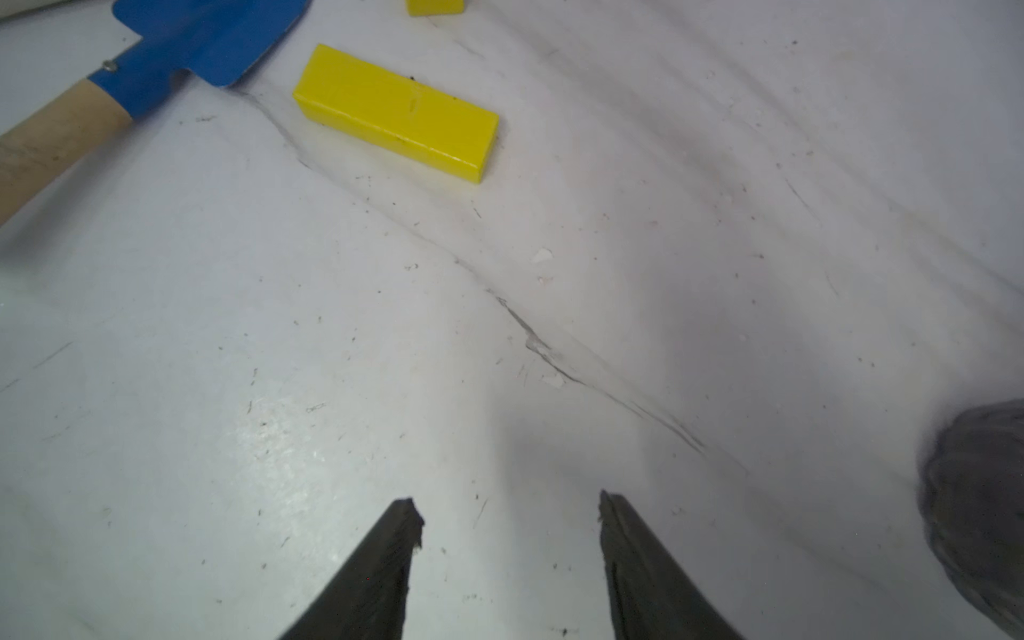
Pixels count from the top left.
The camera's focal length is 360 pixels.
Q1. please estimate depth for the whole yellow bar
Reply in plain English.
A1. Its depth is about 16.9 cm.

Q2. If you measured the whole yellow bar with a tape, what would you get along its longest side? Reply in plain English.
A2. That's around 9.4 cm.

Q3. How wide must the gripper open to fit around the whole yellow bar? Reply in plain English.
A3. The whole yellow bar: about 3.5 cm.

